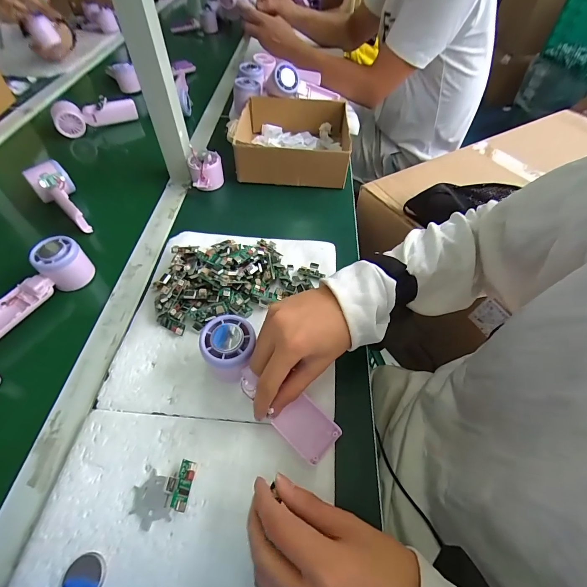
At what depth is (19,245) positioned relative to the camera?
707 mm

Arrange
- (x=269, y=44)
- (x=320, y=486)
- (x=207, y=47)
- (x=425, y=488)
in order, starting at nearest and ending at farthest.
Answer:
(x=320, y=486)
(x=425, y=488)
(x=269, y=44)
(x=207, y=47)

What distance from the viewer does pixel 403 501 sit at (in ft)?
1.262

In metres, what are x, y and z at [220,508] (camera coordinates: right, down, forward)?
(-0.063, 0.188, 0.282)

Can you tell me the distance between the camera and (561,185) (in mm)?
274

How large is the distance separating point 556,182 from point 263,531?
1.209 feet

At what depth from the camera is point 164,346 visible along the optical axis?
0.379m

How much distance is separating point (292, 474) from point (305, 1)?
1.367m

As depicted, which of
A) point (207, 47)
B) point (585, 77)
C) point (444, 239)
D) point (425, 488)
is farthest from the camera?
point (585, 77)

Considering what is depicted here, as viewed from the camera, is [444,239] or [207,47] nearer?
[444,239]

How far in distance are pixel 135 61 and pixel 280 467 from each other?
0.555 meters

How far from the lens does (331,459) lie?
309mm

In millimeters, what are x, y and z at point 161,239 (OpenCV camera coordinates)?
(-204, -83, 499)

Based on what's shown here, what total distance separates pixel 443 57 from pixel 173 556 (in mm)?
959

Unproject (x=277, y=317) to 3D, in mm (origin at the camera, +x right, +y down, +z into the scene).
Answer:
(-14, 21, 284)

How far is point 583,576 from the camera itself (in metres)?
0.193

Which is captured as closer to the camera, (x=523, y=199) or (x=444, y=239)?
(x=523, y=199)

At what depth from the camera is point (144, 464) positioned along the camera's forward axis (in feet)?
0.984

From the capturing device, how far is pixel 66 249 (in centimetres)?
41.8

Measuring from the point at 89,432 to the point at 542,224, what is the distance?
1.525 ft

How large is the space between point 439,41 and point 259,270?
660 mm

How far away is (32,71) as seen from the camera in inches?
32.72
